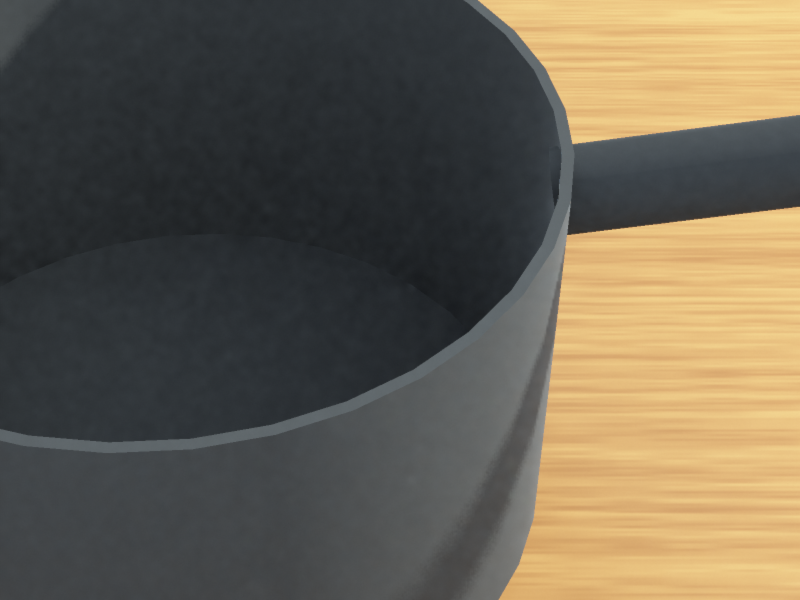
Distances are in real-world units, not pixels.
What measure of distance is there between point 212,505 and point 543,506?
15.0 cm

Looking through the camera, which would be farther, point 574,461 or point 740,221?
point 740,221

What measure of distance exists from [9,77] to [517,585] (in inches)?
7.96

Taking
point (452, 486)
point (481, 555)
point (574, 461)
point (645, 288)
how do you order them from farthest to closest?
point (645, 288) → point (574, 461) → point (481, 555) → point (452, 486)

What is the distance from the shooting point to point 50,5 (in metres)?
0.56

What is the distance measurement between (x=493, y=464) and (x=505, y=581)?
0.06 metres

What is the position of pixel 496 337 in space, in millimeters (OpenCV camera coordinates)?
(21, 8, 444)

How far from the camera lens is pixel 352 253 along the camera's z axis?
619mm

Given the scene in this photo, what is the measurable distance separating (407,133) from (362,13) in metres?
0.04

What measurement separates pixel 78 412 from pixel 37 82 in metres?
0.10

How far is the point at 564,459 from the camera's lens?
0.56 meters

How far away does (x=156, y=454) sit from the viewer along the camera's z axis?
0.41 meters

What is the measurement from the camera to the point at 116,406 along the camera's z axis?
1.882 ft

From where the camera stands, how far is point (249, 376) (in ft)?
1.91

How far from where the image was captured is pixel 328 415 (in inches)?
16.50

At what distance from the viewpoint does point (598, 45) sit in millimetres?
709

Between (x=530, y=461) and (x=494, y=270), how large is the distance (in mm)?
77

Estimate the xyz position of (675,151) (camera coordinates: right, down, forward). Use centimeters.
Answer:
(6.6, -3.5, 47.7)

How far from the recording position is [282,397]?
1.892 ft

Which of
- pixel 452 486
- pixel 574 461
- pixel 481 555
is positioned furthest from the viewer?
pixel 574 461

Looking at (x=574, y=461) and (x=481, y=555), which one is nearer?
(x=481, y=555)

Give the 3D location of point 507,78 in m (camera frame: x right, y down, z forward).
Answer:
(0.028, -0.058, 0.524)

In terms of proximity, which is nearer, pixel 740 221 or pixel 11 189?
pixel 11 189
